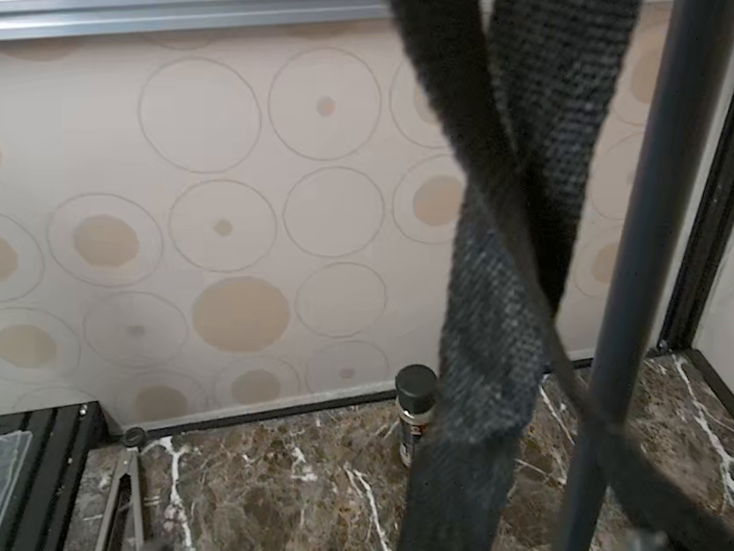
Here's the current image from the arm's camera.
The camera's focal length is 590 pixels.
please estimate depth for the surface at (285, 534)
Estimated at 58.4 centimetres.
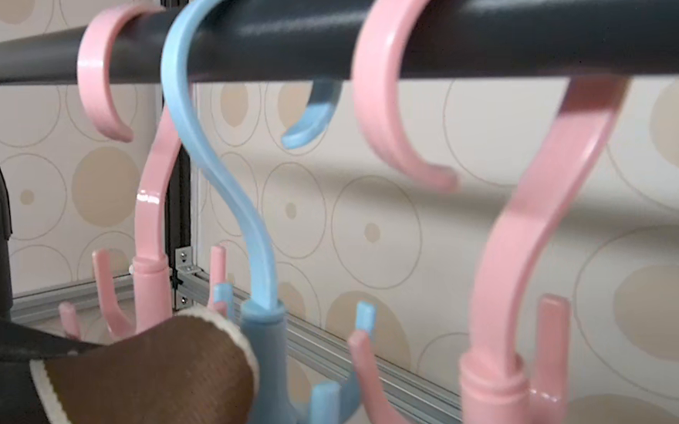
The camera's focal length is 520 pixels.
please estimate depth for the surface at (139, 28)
Estimated at 13.7 centimetres.
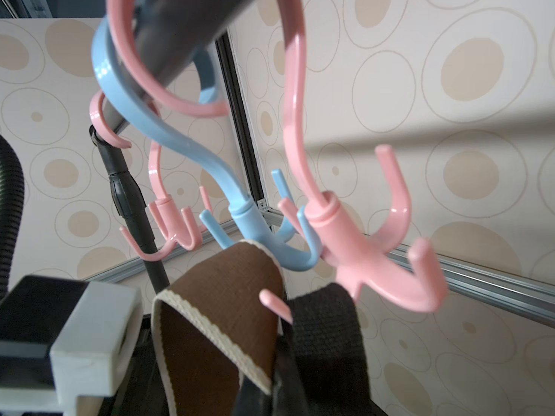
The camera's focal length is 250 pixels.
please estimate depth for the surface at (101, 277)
Estimated at 58.1 centimetres.
